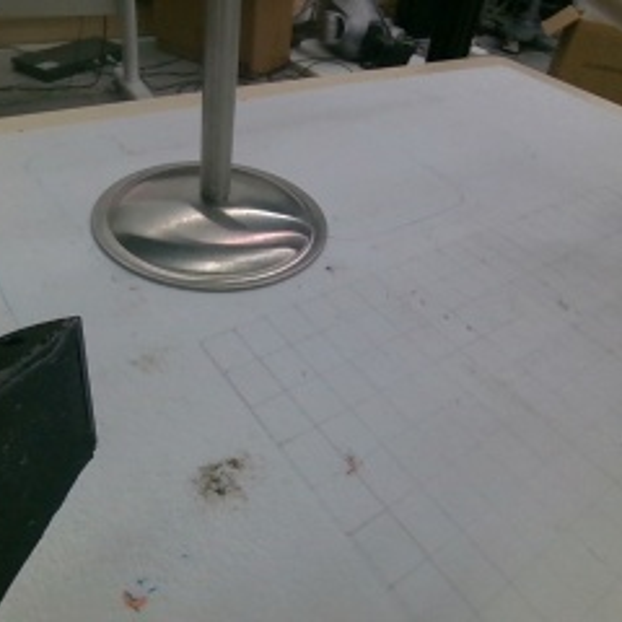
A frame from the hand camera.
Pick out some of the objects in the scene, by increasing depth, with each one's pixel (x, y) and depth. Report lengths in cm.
- round metal stand: [211, 224]; 35.8 cm
- black electronic device: [66, 60]; 205.3 cm

